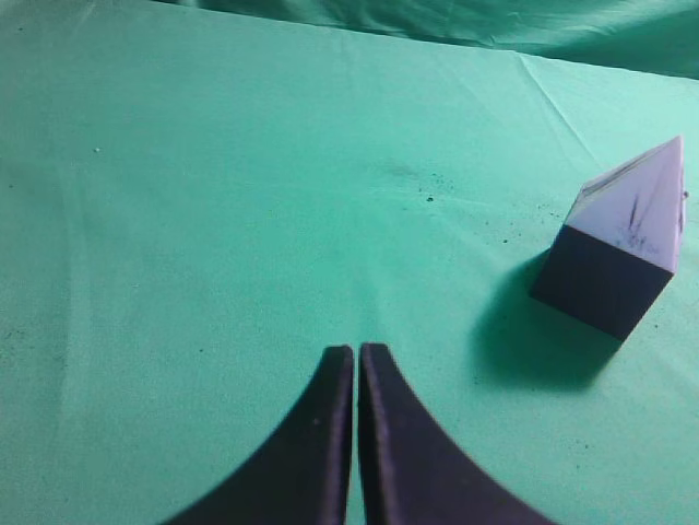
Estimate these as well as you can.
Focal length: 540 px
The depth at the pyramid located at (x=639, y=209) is 0.317 metres.
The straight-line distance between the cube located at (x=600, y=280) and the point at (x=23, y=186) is 0.374 metres.
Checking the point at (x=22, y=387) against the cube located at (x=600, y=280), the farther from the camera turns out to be the cube located at (x=600, y=280).
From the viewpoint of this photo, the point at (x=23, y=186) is 0.365 metres away.
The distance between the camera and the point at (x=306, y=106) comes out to 0.501 metres.
